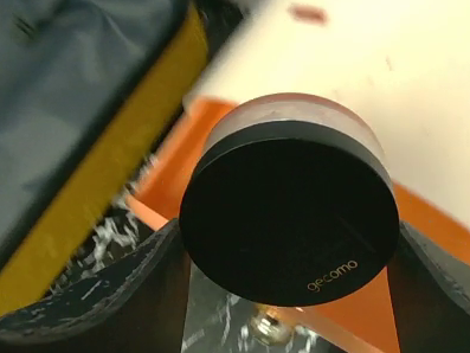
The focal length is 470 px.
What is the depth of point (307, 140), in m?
0.109
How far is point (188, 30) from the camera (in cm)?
38.4
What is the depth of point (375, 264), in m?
0.128
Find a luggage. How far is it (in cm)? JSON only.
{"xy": [63, 46], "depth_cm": 46.7}
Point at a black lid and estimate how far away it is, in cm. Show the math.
Location: (289, 213)
Edges: (180, 213), (397, 213)
Size in pixels = 397 - 180 = 217 px
Physical size: about 5.6 cm
Distance from the camera = focal length * physical size / size in pixels = 470 * 5.6 / 217 = 12.1 cm
